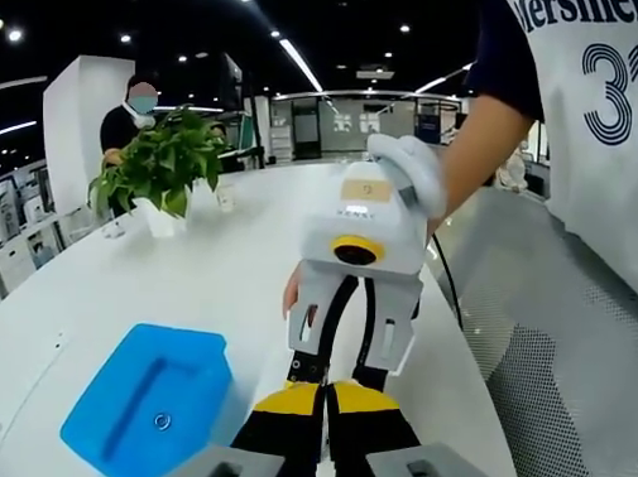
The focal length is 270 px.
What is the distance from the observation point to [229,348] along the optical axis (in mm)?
275

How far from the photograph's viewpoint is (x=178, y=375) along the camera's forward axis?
0.231m

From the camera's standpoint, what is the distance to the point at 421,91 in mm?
5204

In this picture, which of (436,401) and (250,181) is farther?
(250,181)

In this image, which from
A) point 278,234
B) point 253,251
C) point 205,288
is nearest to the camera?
point 205,288

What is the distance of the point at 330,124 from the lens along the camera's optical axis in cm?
561.0

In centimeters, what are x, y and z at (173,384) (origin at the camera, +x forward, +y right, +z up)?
(21.9, -15.5, -14.9)

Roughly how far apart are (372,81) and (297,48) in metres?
2.136

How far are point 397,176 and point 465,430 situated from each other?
0.695 ft

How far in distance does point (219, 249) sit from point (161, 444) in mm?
430

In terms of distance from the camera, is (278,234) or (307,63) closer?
(278,234)

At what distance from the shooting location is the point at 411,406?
19.1 cm

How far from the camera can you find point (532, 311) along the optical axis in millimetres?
223

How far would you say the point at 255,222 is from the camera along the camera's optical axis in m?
0.691

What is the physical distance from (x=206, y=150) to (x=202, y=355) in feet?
1.688

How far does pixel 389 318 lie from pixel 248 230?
529 mm

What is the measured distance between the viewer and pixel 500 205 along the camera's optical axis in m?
0.299

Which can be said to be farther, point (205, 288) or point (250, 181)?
point (250, 181)

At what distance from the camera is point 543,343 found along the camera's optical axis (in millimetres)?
191

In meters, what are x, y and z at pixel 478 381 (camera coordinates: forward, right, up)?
(0.202, 0.159, -0.139)

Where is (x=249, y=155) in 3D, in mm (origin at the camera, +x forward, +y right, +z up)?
(1827, -500, 606)

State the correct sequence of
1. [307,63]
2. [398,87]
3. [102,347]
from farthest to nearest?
[398,87] > [307,63] > [102,347]

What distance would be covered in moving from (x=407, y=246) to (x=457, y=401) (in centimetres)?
17.3
